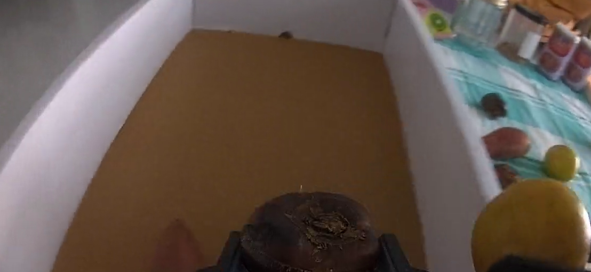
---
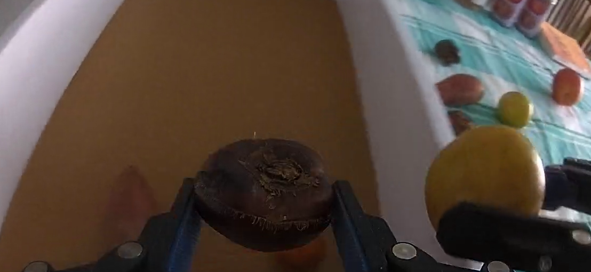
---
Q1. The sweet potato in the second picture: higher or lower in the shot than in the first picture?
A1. higher

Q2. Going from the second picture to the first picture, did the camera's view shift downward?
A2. no

